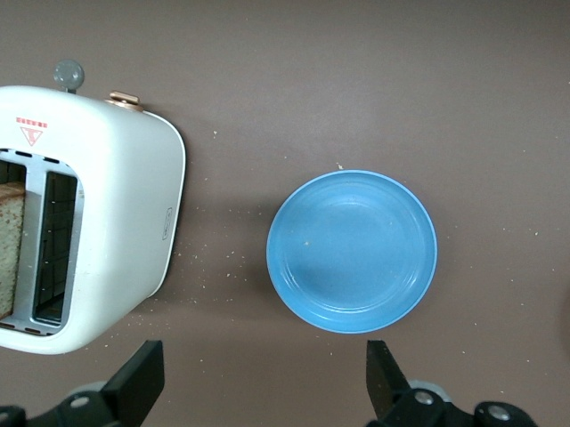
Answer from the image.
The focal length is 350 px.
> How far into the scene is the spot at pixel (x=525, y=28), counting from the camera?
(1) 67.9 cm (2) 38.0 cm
2
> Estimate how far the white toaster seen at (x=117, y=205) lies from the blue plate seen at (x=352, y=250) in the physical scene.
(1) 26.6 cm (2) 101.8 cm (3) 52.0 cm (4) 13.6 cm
1
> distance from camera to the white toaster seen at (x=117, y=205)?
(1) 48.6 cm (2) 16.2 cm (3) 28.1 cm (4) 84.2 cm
3
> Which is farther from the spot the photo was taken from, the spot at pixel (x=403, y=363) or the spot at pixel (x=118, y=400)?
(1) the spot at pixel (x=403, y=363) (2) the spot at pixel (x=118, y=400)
1
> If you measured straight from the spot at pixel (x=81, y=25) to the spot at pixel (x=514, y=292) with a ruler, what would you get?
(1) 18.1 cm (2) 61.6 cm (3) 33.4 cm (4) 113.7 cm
2
